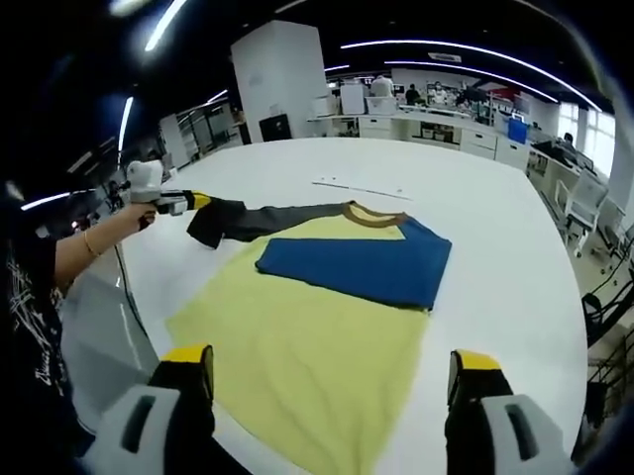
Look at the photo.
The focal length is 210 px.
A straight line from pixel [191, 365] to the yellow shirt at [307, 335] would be 0.187 m long.
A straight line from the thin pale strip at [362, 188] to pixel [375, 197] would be 0.061 m long.
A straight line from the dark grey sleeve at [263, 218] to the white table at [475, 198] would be 0.548 m long.
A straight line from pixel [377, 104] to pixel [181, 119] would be 5.866 m long.
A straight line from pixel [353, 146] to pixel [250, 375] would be 0.946 m long.
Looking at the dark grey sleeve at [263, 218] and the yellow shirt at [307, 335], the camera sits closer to the yellow shirt.
